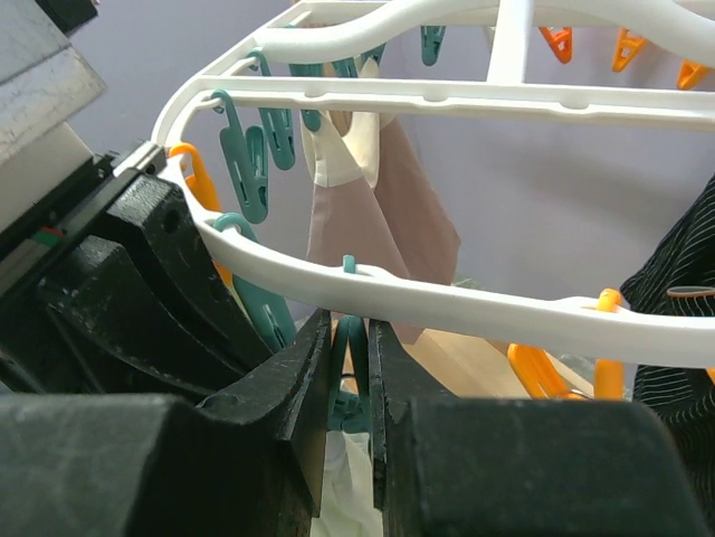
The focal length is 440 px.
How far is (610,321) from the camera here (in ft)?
0.359

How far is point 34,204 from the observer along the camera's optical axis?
113 millimetres

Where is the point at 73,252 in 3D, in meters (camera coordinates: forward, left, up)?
(0.114, 0.077, 0.004)

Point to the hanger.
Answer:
[469, 304]

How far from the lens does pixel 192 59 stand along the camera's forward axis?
567mm

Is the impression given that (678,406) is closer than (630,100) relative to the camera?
No

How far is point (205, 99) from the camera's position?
228mm

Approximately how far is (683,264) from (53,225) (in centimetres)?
37.2

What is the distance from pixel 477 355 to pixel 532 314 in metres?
0.558

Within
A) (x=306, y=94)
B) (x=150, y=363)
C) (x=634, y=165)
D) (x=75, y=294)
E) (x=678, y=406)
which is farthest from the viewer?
(x=634, y=165)

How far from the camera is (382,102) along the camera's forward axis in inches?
8.44

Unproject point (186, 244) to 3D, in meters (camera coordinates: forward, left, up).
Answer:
(0.137, 0.057, 0.007)

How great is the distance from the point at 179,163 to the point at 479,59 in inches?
20.46

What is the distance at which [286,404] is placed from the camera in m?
0.074

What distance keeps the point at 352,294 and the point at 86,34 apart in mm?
568

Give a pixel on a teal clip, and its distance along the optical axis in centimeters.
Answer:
[358,340], 13.6 centimeters

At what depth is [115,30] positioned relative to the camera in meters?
0.517

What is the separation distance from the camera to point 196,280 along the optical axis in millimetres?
140

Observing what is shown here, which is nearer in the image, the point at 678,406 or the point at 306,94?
the point at 306,94

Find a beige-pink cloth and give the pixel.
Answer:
(385, 213)
